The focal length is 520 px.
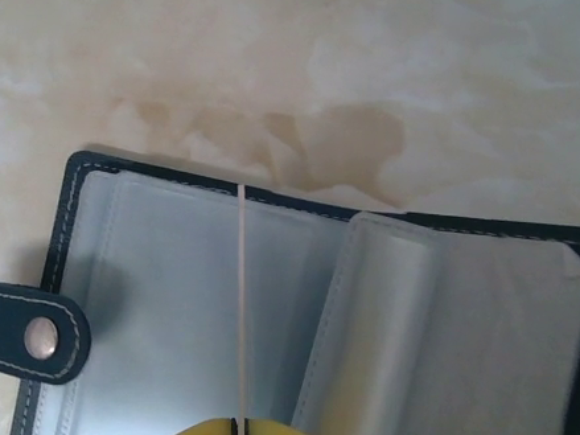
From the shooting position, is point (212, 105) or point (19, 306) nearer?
point (19, 306)

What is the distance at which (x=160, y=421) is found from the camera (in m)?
0.135

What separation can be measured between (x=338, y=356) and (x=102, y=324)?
2.59 inches

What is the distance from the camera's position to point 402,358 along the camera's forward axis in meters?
0.108

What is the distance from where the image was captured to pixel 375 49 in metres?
0.152

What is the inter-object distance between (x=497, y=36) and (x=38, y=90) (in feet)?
0.429

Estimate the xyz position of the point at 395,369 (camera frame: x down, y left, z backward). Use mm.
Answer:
(31, -22, -108)

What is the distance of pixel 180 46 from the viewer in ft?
0.488

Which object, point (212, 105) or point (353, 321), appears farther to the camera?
point (212, 105)

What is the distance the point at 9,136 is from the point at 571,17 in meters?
0.162

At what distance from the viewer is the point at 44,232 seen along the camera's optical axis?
0.471 ft

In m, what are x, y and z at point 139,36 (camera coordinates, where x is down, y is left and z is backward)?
(-0.052, 0.043, -0.148)

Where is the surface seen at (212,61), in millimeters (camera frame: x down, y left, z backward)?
(-44, 22, -149)

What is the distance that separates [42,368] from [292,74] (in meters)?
0.101

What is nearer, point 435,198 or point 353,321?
point 353,321

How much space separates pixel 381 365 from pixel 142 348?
6.5 centimetres

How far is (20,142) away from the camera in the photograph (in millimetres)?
145

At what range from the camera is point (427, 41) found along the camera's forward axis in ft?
0.501

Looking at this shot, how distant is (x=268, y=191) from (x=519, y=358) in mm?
77

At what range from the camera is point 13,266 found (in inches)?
5.61

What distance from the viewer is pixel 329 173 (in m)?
0.149
